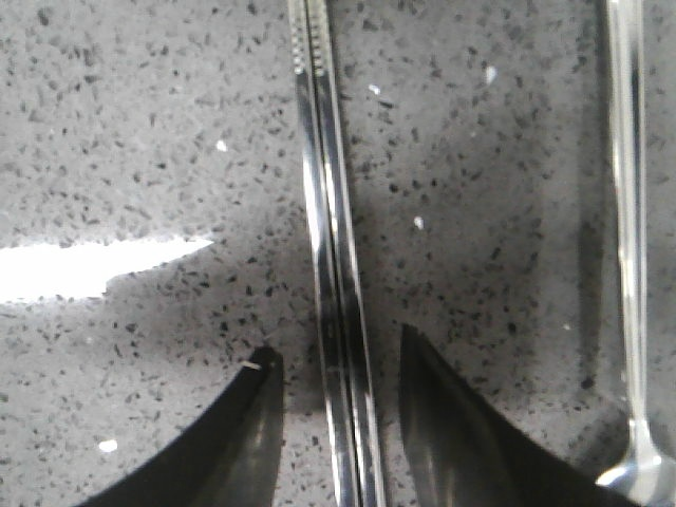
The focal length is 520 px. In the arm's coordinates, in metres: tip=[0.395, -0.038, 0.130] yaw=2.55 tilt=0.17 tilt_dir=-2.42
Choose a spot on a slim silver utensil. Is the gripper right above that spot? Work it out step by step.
Slim silver utensil: pixel (644, 475)
Going straight down, the gripper lands at: (344, 356)
Gap right in the image ≈ 0.082 m
Gap up in the image ≈ -0.039 m
Image right, in the arm's axes = (cos(yaw), sin(yaw)) = (cos(2.55), sin(2.55)) = (-0.830, 0.558)
Image up, in the arm's axes = (-sin(yaw), cos(yaw)) = (-0.558, -0.830)
Move = gap right × image right + gap up × image up = 0.082 × (-0.830, 0.558) + (-0.039) × (-0.558, -0.830) = (-0.046, 0.078) m
Target = tip + move = (0.395, -0.038) + (-0.046, 0.078) = (0.349, 0.040) m
Distance to move = √((-0.046)² + 0.078²) = 0.091 m
Lined up (within 0.02 m)? 0.091 ≥ 0.02, so no
